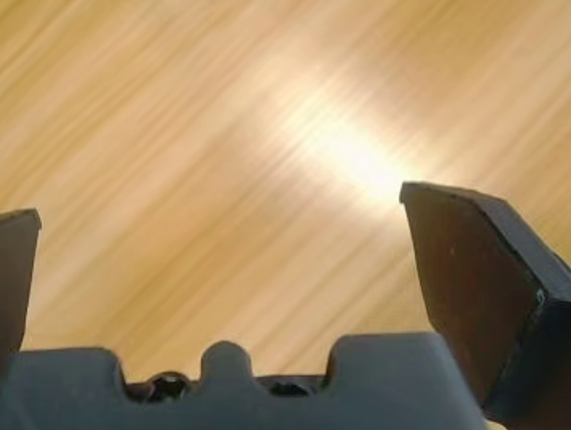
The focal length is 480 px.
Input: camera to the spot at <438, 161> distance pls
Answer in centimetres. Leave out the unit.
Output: 28.4
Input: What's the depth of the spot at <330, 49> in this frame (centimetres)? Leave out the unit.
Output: 26.2
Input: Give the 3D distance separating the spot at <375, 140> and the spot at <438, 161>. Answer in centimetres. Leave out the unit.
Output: 4.0
